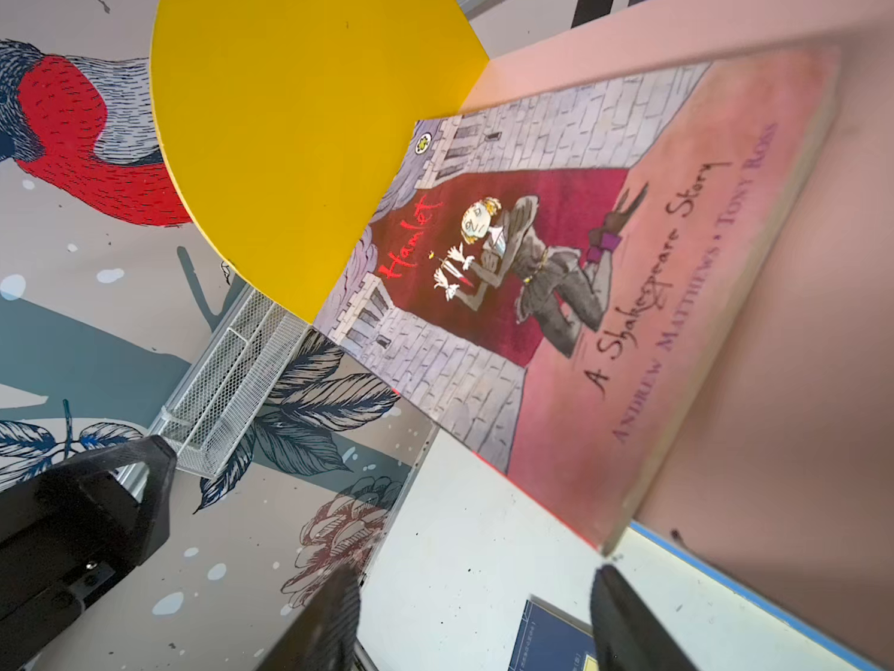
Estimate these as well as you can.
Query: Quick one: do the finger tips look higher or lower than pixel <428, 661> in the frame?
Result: Higher.
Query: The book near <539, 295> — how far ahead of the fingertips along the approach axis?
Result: 6.6 cm.
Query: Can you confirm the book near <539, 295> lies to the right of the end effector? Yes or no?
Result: Yes.
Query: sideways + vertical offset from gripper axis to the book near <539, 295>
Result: 2.3 cm right, 4.3 cm up.
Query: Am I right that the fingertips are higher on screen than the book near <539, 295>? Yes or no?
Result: No.
